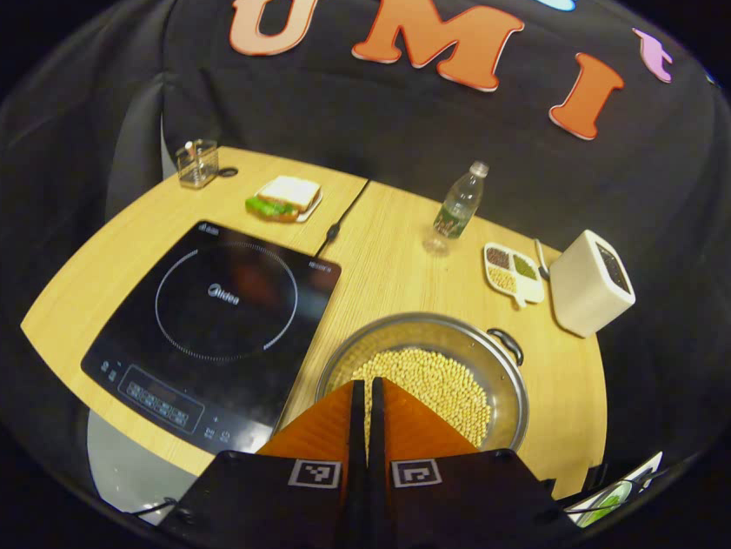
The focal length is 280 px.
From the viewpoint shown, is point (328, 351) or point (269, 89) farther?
point (269, 89)

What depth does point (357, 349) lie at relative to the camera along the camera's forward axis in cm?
28.5

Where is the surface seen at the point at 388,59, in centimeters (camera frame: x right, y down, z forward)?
(5.0, -50.1, 39.8)

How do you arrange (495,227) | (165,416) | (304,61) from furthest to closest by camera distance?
(495,227)
(304,61)
(165,416)

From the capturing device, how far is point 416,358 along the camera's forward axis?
32.1 cm

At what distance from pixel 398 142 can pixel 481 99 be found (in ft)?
0.759

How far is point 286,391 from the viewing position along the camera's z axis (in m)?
0.262

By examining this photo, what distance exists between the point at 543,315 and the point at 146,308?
0.671 meters

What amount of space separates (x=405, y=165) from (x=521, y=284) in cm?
41.7

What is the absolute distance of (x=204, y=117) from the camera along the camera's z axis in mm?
595

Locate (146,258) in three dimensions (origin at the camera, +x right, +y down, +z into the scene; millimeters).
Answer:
(-365, -25, 351)

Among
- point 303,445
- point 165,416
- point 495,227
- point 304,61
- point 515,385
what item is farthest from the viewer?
point 495,227

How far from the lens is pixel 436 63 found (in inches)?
14.85

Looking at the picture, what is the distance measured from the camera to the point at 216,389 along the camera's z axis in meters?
0.240

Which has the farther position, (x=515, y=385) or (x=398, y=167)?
(x=398, y=167)

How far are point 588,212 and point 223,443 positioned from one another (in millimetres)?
895

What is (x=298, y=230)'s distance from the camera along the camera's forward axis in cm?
48.7

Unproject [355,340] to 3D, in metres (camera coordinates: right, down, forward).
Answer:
(-0.010, 0.079, 0.280)

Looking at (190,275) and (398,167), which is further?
(398,167)

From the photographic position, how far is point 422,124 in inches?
20.19

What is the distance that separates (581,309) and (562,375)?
0.142 m

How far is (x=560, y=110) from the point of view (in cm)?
36.2

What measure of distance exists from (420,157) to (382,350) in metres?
0.516
